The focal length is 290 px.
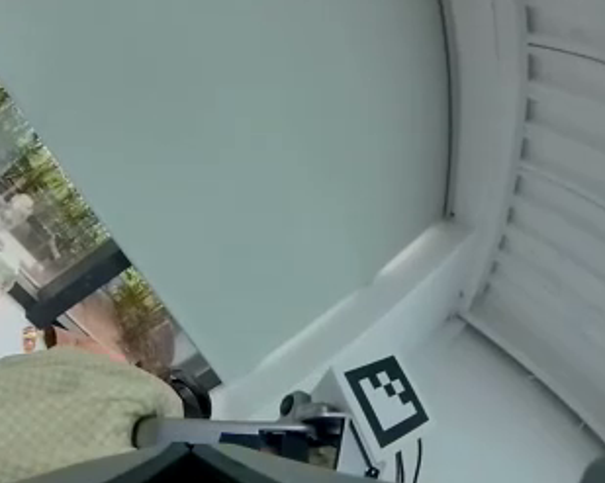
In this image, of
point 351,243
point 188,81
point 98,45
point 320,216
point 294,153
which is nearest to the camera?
point 98,45

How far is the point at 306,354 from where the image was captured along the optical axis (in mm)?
1501

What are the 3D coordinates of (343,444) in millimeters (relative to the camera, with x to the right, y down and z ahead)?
(31, 113, 152)

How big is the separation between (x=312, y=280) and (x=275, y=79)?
2.877 feet

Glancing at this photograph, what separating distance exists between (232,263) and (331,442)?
37.18 inches

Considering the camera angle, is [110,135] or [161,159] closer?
[110,135]

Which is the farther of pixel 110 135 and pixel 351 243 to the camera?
pixel 351 243

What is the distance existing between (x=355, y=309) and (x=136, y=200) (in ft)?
4.285

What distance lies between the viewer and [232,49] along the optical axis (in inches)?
30.67

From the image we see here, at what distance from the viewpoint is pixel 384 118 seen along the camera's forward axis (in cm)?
132.3

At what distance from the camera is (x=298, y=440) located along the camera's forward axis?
0.164 meters

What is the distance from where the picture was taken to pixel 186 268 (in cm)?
93.9

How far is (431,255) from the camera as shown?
76.24 inches

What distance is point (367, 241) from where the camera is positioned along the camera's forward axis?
1622 mm

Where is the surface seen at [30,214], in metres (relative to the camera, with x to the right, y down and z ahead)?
(-1.031, -0.162, 0.845)

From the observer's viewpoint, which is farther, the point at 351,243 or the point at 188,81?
the point at 351,243

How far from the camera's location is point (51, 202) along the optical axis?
2.925ft

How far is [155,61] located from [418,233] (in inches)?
70.04

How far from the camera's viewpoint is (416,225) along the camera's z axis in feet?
6.385

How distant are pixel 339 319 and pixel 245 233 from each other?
0.849 m

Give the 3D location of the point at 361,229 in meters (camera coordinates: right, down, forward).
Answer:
(0.287, -0.059, 1.540)

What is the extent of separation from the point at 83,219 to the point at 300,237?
35.15 inches

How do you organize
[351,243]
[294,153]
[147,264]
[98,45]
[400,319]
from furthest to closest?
[400,319], [351,243], [294,153], [147,264], [98,45]
